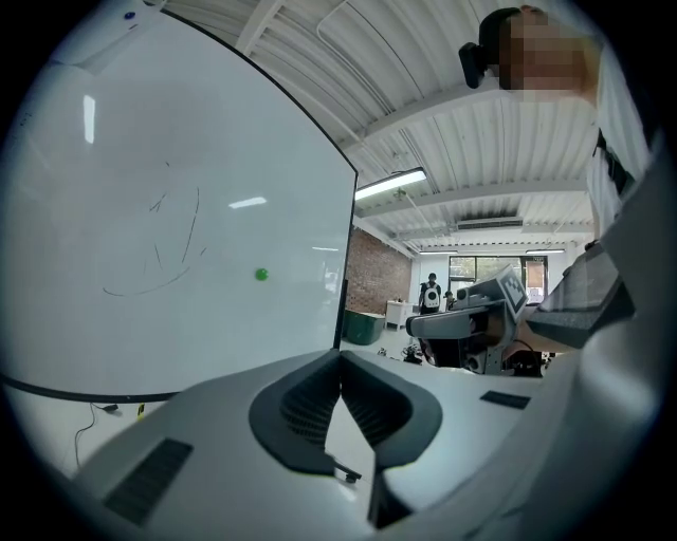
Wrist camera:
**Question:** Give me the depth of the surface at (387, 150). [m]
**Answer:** Estimated at 1.84m.

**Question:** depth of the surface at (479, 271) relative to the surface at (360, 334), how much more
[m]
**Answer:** by 1.07m

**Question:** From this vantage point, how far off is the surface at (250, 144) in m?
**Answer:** I'd say 0.32m.

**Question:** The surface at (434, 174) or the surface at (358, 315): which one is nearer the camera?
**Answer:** The surface at (434, 174) is nearer.

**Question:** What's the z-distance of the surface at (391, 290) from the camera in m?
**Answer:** It's roughly 4.79m from the lens.

